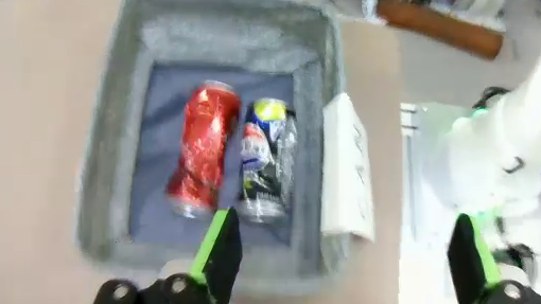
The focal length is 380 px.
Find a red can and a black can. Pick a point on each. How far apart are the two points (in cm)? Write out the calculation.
Red can: pixel (204, 147), depth ≈ 35.0 cm
Black can: pixel (267, 159), depth ≈ 36.5 cm
Gap across the image ≈ 6.0 cm
Depth gap = 36.5 − 35.0 = 1.5 cm
Straight-line distance = √(gap across the image² + depth gap²) = √(6.0² + 1.5²) = 6.2 cm
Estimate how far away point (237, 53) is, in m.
0.43
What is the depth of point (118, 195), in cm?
34.2
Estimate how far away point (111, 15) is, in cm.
44.6
